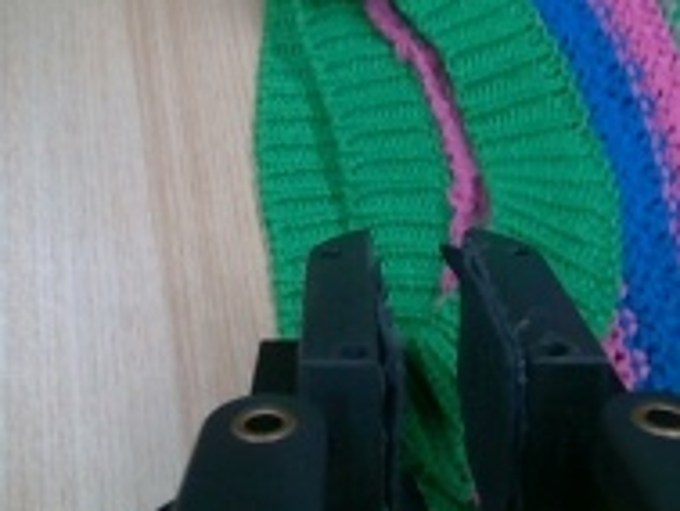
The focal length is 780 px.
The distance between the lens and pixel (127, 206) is 15 cm.
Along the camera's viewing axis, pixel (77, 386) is 13 cm out.
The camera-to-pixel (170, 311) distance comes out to 14 cm.
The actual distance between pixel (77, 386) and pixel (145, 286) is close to 2 cm.
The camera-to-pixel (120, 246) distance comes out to 15 cm.
